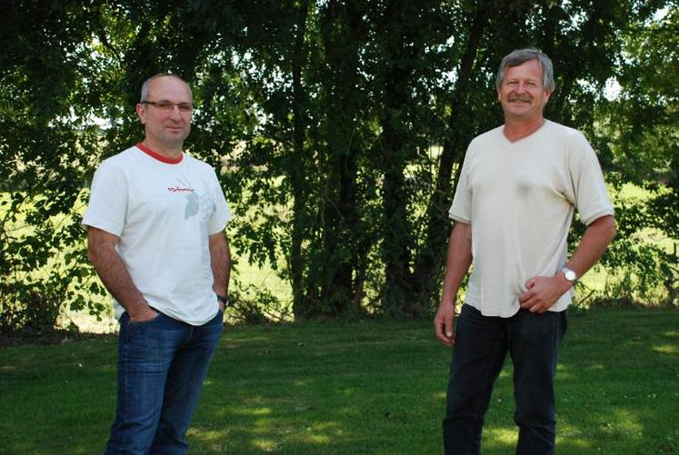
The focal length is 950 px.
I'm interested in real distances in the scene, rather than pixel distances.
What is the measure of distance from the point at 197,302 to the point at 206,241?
0.29 metres

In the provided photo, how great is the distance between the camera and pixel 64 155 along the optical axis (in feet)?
33.9

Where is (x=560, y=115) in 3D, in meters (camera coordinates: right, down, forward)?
(2.63, -1.33, 11.30)

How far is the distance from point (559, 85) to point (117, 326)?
6.00m

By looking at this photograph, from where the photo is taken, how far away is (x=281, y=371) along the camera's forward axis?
8.08 m

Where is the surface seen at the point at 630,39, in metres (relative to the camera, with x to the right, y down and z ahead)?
(3.74, -2.42, 12.22)

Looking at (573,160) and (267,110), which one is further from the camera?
(267,110)

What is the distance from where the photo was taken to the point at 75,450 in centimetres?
563

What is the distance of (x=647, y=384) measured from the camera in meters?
7.26

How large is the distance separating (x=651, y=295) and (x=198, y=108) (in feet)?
21.2

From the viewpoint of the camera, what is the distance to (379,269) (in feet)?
38.4

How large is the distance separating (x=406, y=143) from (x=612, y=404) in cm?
525

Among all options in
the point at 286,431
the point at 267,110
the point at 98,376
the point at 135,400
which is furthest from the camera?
the point at 267,110

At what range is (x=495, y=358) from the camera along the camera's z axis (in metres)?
4.02

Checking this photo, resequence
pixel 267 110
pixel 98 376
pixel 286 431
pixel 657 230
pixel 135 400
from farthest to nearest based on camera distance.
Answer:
pixel 657 230
pixel 267 110
pixel 98 376
pixel 286 431
pixel 135 400

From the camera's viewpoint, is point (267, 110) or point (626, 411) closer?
point (626, 411)

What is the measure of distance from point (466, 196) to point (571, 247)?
7689 mm

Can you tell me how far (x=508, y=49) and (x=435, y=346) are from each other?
153 inches

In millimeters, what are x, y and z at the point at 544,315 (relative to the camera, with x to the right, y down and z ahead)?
(824, 355, 3828)

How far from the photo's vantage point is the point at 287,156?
35.7 ft

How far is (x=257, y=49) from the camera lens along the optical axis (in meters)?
9.45

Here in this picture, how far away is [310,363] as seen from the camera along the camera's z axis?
27.8ft
